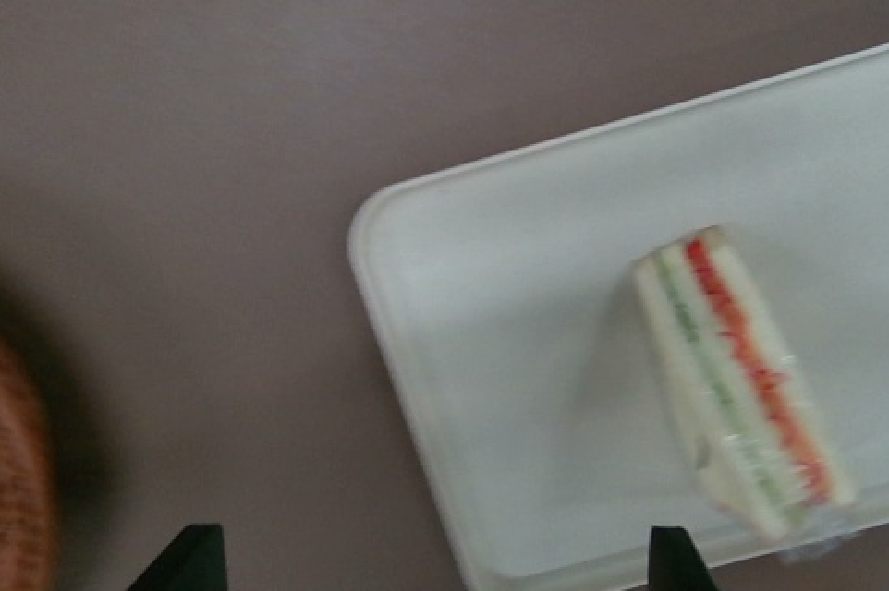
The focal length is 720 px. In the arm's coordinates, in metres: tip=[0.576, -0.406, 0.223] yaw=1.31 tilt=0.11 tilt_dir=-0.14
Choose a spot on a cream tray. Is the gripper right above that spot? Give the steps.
Cream tray: at (511, 314)
Where the gripper would land: (464, 290)
Gap right in the image ≈ 0.024 m
Gap up in the image ≈ -0.014 m
Image right, in the arm's axes = (cos(yaw), sin(yaw)) = (cos(1.31), sin(1.31)) = (0.258, 0.966)
Image up, in the arm's axes = (-sin(yaw), cos(yaw)) = (-0.966, 0.258)
Move = gap right × image right + gap up × image up = 0.024 × (0.258, 0.966) + (-0.014) × (-0.966, 0.258) = (0.020, 0.020) m
New position = tip + move = (0.576, -0.406) + (0.020, 0.020) = (0.596, -0.386) m
Distance to move = √(0.020² + 0.020²) = 0.028 m
Lined up (within 0.02 m)? 0.028 ≥ 0.02, so no
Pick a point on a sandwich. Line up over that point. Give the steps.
Sandwich: at (749, 388)
Where the gripper would land: (464, 290)
Gap right in the image ≈ 0.129 m
Gap up in the image ≈ -0.031 m
Image right, in the arm's axes = (cos(yaw), sin(yaw)) = (cos(1.31), sin(1.31)) = (0.258, 0.966)
Image up, in the arm's axes = (-sin(yaw), cos(yaw)) = (-0.966, 0.258)
Move = gap right × image right + gap up × image up = 0.129 × (0.258, 0.966) + (-0.031) × (-0.966, 0.258) = (0.063, 0.117) m
New position = tip + move = (0.576, -0.406) + (0.063, 0.117) = (0.639, -0.289) m
Distance to move = √(0.063² + 0.117²) = 0.133 m
Lined up already (within 0.02 m)? 0.133 ≥ 0.02, so no
